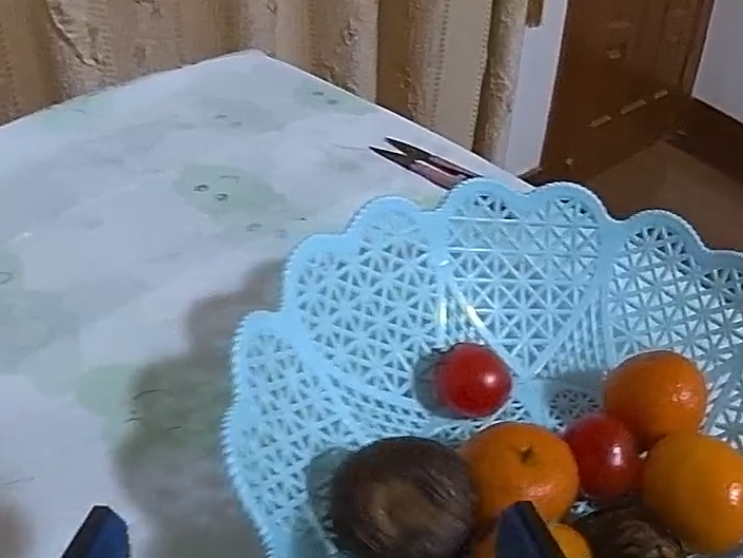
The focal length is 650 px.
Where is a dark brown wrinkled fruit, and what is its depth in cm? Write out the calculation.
Pixel: (403, 498)
Endpoints: (330, 508), (475, 508)
Size in pixels = 475 - 330 = 145 px
True size ≈ 3.9 cm
Depth = focal length × true size / size in pixels = 650 × 3.9 / 145 = 17.5 cm
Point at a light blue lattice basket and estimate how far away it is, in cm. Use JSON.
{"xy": [538, 274], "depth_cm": 24.9}
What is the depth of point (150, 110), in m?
0.413
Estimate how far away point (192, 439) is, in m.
0.227
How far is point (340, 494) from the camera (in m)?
0.172
